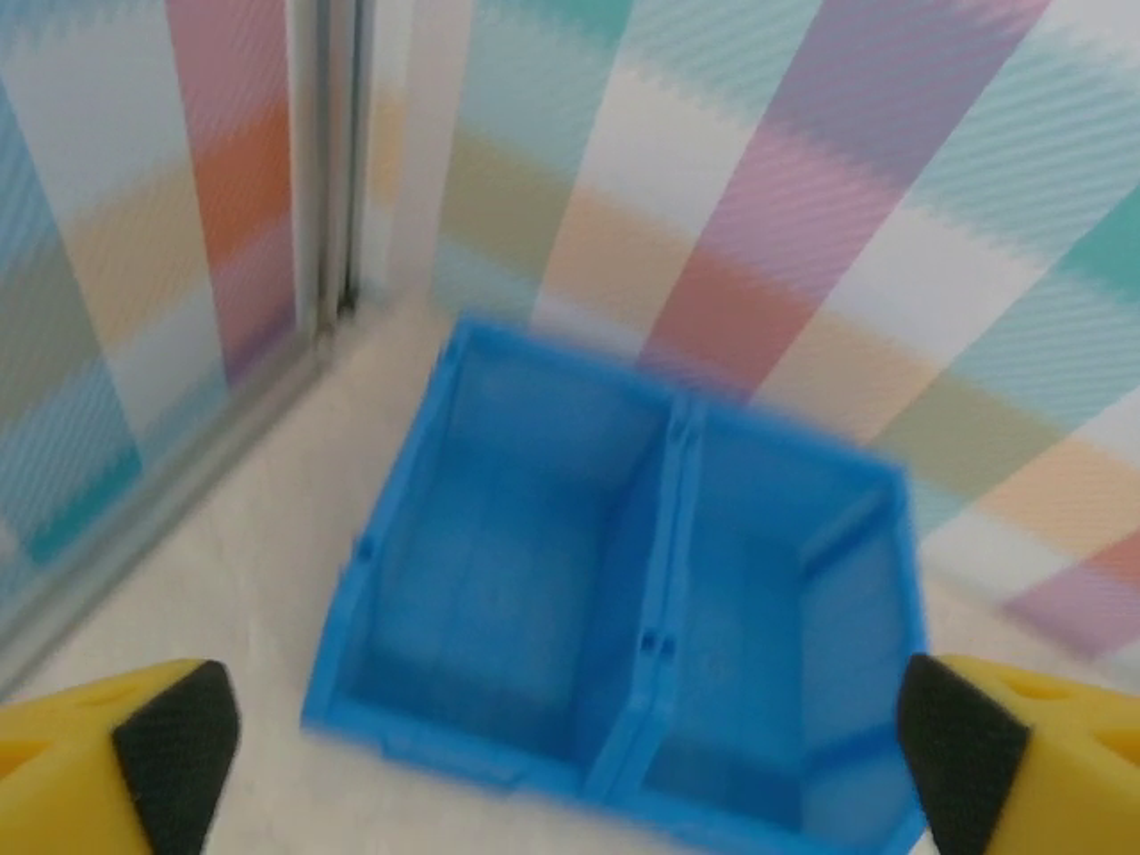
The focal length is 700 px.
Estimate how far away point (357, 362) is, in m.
0.53
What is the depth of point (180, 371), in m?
0.47
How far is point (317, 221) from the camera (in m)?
0.52
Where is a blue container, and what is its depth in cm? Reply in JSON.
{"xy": [627, 595], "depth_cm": 37.8}
